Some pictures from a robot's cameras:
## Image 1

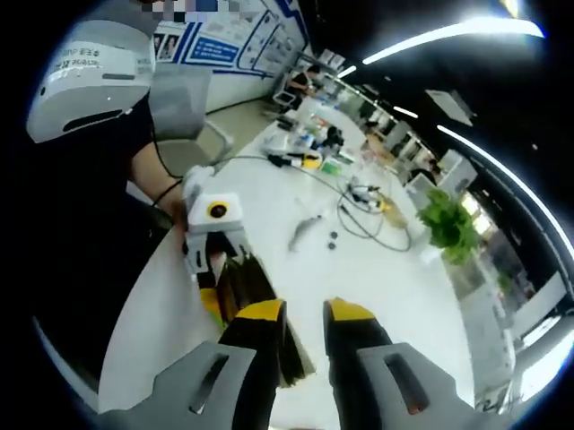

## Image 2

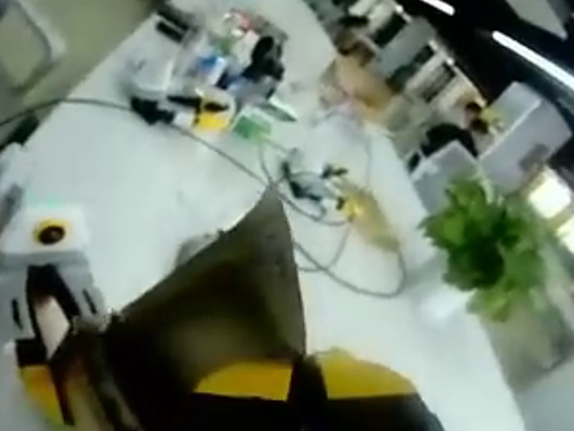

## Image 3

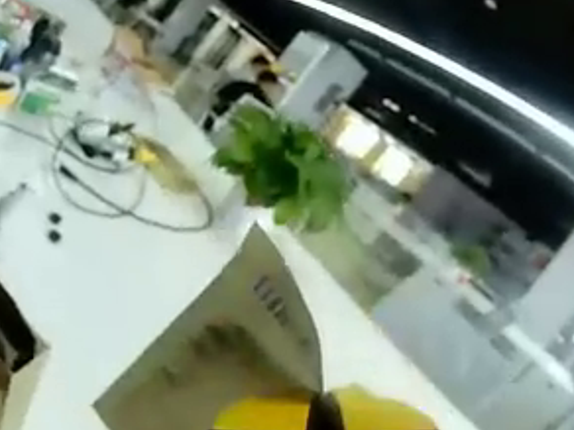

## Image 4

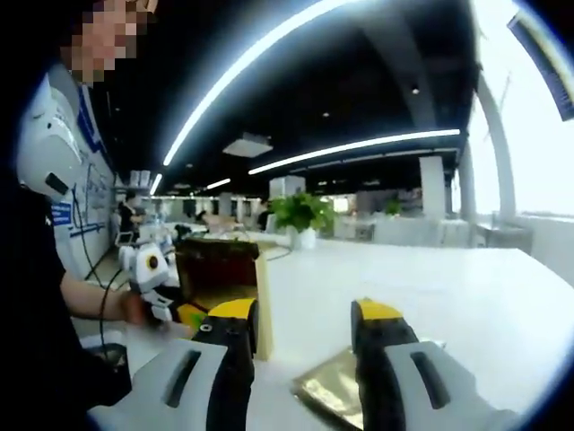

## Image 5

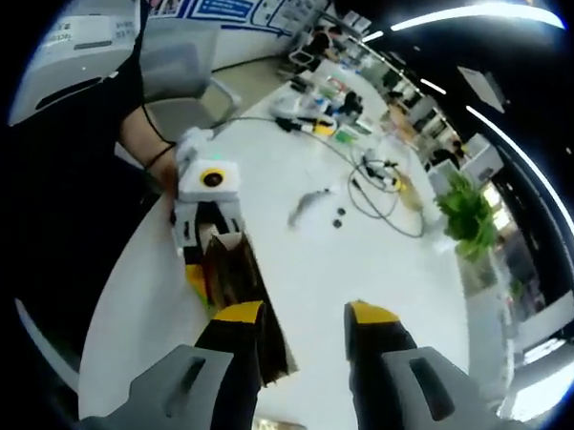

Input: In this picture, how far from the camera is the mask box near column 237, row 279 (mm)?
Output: 147
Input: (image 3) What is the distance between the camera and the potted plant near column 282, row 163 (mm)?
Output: 901
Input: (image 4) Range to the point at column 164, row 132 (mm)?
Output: 2939
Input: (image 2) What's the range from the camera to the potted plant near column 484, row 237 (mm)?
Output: 772
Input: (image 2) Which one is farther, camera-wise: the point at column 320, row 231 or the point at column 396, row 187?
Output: point at column 396, row 187
